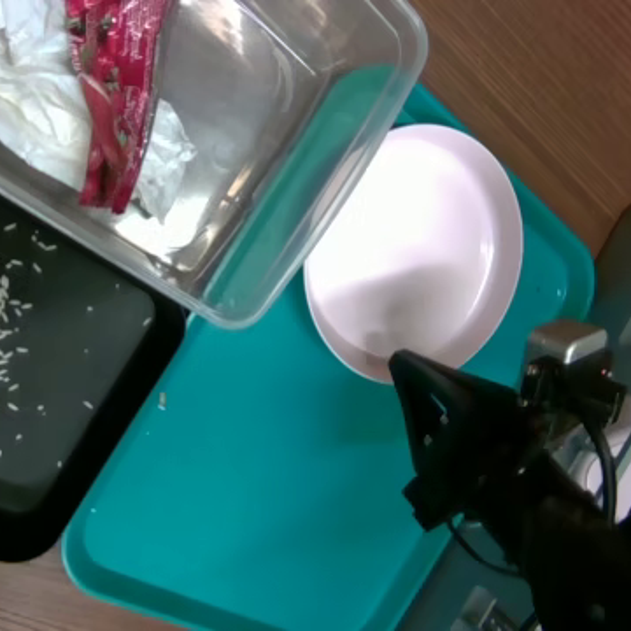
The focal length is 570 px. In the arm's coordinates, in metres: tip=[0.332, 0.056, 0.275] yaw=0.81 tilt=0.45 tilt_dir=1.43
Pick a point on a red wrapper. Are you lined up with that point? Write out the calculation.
Red wrapper: at (111, 25)
Spot straight below the gripper: (88, 284)
Offset right in the picture ≈ 0.013 m
Offset up in the picture ≈ 0.138 m
Picture right, in the arm's axes = (cos(yaw), sin(yaw)) = (cos(0.81), sin(0.81)) = (0.689, 0.724)
Picture up, in the arm's axes = (-sin(yaw), cos(yaw)) = (-0.724, 0.689)
Move = offset right × picture right + offset up × picture up = 0.013 × (0.689, 0.724) + 0.138 × (-0.724, 0.689) = (-0.091, 0.104) m
New position = tip + move = (0.332, 0.056) + (-0.091, 0.104) = (0.241, 0.160) m
Length of the move = √((-0.091)² + 0.104²) = 0.138 m
Lined up (within 0.02 m)? 0.138 ≥ 0.02, so no
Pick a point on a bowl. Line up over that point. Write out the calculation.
Bowl: at (416, 260)
Spot straight below the gripper: (88, 284)
Offset right in the picture ≈ 0.236 m
Offset up in the picture ≈ 0.010 m
Picture right, in the arm's axes = (cos(yaw), sin(yaw)) = (cos(0.81), sin(0.81)) = (0.689, 0.724)
Picture up, in the arm's axes = (-sin(yaw), cos(yaw)) = (-0.724, 0.689)
Move = offset right × picture right + offset up × picture up = 0.236 × (0.689, 0.724) + 0.010 × (-0.724, 0.689) = (0.155, 0.178) m
New position = tip + move = (0.332, 0.056) + (0.155, 0.178) = (0.487, 0.234) m
Length of the move = √(0.155² + 0.178²) = 0.236 m
Lined up already (within 0.02 m)? 0.236 ≥ 0.02, so no
